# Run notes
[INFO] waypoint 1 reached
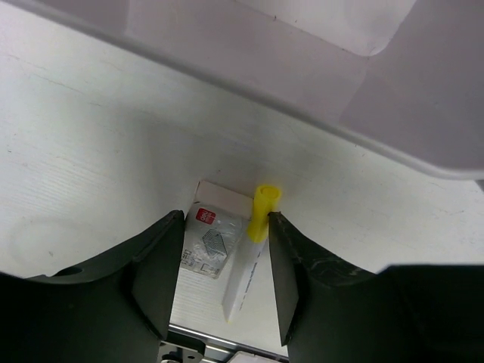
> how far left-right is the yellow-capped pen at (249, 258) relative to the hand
right: 0.5 inches
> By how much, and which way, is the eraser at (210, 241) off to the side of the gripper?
left: 0.3 inches
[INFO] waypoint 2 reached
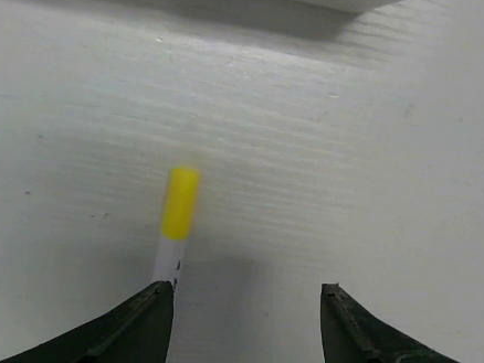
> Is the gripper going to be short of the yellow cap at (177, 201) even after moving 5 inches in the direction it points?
no
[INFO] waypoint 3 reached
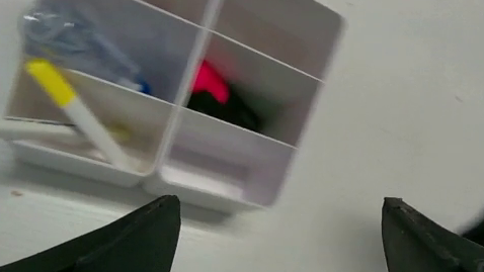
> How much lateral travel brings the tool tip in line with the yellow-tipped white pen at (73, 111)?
left: 5.5 inches
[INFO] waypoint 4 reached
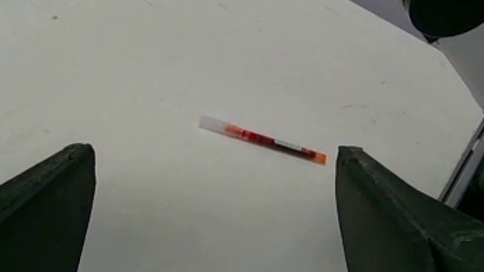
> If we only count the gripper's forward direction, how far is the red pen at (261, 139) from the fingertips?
~10.2 inches
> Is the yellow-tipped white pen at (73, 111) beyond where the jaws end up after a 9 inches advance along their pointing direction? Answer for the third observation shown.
no
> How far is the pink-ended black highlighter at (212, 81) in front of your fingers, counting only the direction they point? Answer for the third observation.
~6.1 inches
